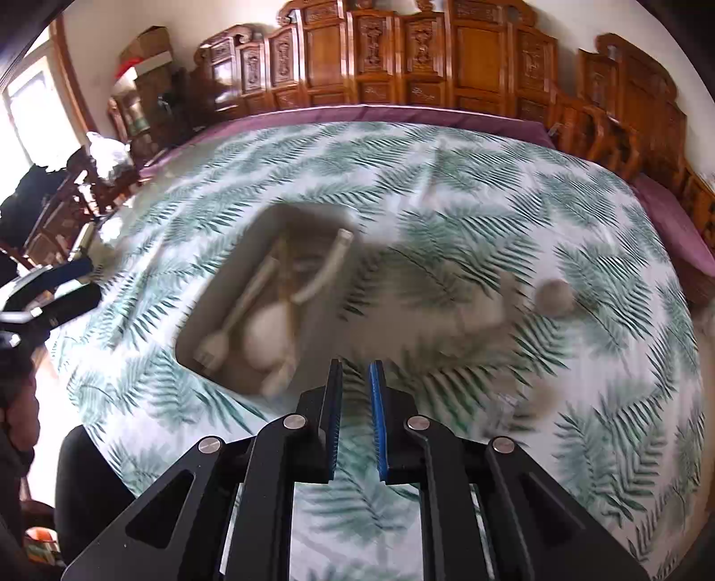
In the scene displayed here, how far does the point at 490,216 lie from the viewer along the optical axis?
0.32 m

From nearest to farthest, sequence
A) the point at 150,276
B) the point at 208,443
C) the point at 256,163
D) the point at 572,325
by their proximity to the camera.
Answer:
the point at 208,443 < the point at 572,325 < the point at 150,276 < the point at 256,163

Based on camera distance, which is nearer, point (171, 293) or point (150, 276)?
point (171, 293)

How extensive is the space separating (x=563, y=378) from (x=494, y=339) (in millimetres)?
82

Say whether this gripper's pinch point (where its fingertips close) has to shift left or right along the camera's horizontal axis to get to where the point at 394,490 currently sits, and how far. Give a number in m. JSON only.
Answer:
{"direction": "right", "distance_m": 0.028}

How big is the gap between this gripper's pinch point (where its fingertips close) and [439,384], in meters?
0.11

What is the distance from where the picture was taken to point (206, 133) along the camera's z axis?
3.989 feet

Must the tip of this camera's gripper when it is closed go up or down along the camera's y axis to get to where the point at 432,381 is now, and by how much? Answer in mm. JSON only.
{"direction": "down", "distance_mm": 29}

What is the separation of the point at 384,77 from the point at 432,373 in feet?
4.18

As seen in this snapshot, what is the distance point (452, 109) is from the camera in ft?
3.04

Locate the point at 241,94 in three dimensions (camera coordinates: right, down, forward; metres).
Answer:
(-0.675, -1.218, 1.174)

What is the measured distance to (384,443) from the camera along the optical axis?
0.237ft

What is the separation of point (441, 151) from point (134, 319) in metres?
0.58

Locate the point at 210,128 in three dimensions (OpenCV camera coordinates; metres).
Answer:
(-0.891, -1.063, 1.271)

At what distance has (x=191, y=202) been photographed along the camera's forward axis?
46.0 cm

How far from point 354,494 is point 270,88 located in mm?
1670

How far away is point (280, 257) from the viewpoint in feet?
1.04

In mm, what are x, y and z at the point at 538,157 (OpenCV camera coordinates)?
(374, -295, 416)

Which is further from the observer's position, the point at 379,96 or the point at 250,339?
the point at 379,96

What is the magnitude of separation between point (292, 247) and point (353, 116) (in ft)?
2.91

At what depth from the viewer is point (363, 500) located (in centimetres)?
16.7

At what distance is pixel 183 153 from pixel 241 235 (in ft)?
2.56

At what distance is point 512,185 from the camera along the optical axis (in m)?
0.36

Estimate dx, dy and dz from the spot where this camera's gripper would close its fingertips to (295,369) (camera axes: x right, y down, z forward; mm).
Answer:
(-42, 10, 52)

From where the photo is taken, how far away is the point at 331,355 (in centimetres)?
24.1

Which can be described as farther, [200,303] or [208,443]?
[200,303]

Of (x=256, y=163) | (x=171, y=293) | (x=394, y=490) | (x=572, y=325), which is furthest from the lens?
(x=256, y=163)
